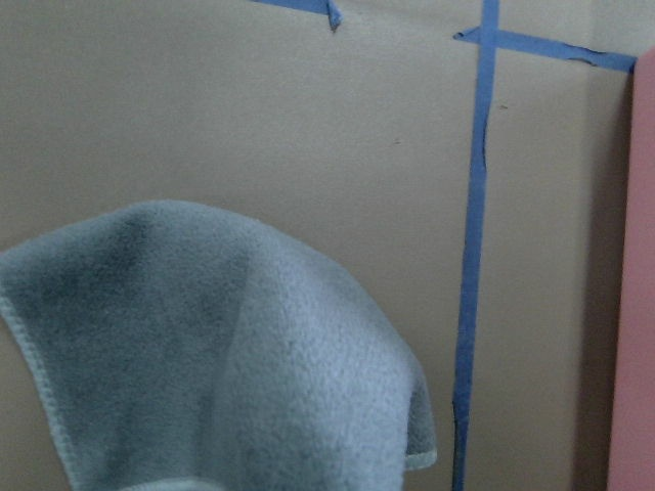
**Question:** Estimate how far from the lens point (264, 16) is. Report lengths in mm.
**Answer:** It's 232 millimetres away.

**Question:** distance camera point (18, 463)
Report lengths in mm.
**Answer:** Looks like 202 millimetres.

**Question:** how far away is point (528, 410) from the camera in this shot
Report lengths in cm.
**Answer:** About 24.4 centimetres from the camera.

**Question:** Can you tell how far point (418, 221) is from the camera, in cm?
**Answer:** It's roughly 24.1 centimetres from the lens.

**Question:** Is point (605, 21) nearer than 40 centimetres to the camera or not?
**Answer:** yes

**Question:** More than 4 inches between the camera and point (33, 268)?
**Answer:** yes

